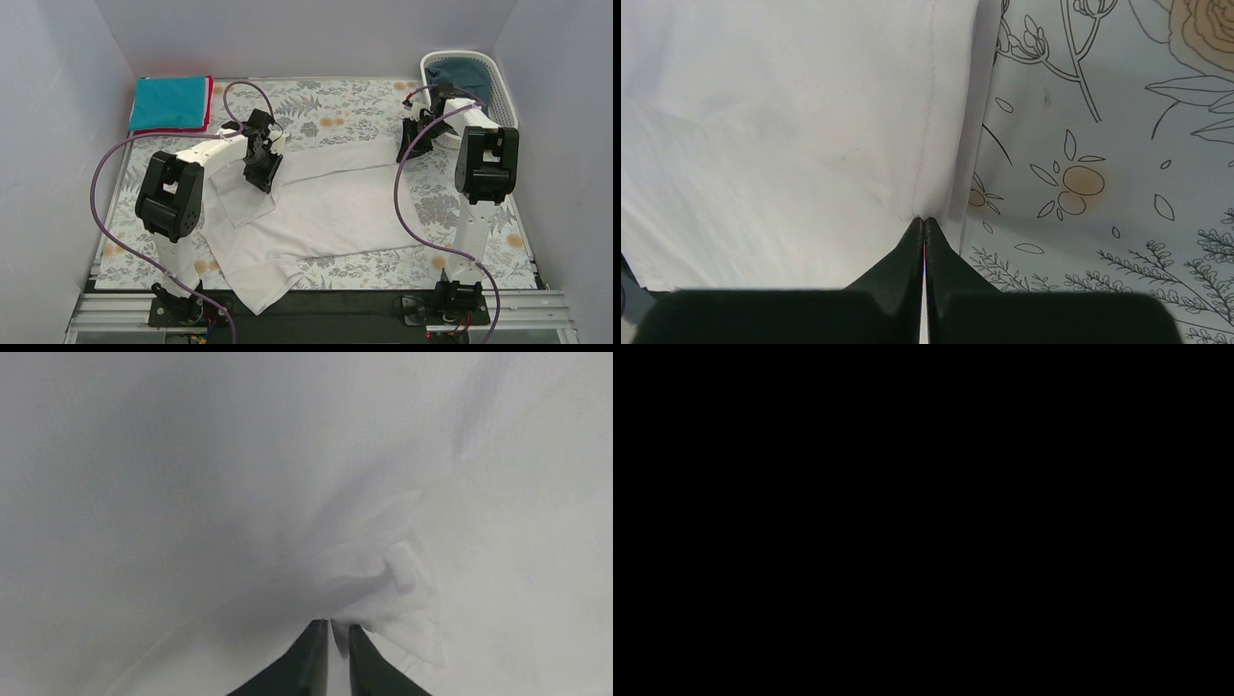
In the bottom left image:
How far is the fingertip position from the white t-shirt located at 380,575? [inches]
1.0
